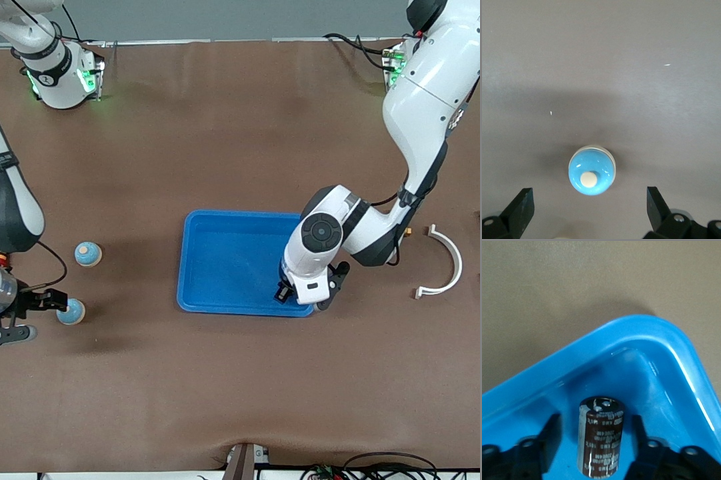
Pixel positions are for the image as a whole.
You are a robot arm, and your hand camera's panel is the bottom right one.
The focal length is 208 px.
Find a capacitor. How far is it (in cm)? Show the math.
Location: (600, 442)
Opposite edges: (578, 436), (620, 438)
Apparent span = √((620 - 578)² + (438 - 436)²) = 42 px
Actual span ≈ 2.7 cm
Depth = focal length × actual span / apparent span = 208 × 2.7 / 42 = 13.4 cm
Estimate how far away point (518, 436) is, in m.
0.15
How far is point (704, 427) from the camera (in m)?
0.13
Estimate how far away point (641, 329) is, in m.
0.11
